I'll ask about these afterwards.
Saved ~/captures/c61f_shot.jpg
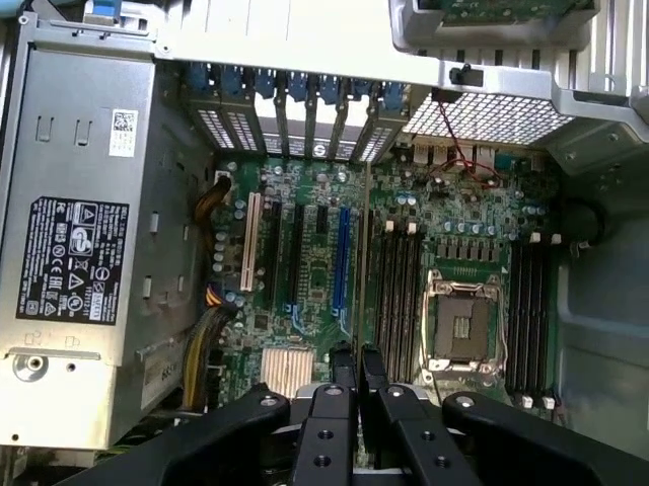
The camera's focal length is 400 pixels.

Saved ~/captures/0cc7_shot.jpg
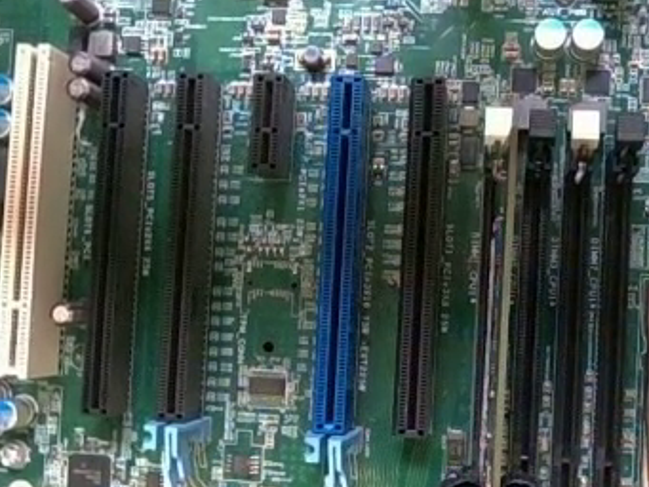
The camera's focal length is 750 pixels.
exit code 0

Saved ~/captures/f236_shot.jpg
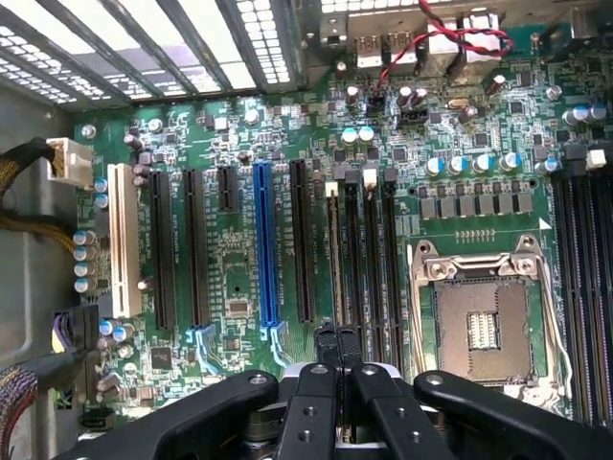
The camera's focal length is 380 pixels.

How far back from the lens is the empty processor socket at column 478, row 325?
20.5 cm.
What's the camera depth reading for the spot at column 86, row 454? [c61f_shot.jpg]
26.2 cm.
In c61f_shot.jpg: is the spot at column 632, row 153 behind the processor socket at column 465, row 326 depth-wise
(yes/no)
No.
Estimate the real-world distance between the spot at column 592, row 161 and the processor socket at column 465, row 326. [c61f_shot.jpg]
16.9 cm.
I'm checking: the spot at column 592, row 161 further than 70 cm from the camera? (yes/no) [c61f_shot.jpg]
No.
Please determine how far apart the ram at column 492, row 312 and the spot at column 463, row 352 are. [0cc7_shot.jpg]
1.3 cm.
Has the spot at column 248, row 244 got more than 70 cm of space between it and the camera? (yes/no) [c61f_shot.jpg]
No.
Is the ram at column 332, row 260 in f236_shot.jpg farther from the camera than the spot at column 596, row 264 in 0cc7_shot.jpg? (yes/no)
Yes.
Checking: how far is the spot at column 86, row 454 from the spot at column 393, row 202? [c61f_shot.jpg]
30.4 cm.
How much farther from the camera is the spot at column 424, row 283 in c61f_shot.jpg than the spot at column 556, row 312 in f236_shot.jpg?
16.2 cm.
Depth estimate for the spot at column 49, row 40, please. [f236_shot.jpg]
15.5 cm.
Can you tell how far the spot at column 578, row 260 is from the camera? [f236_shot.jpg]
20.2 cm.
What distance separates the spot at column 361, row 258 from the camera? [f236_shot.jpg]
20.9 cm.
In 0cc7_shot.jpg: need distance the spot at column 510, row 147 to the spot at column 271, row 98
6.3 cm.
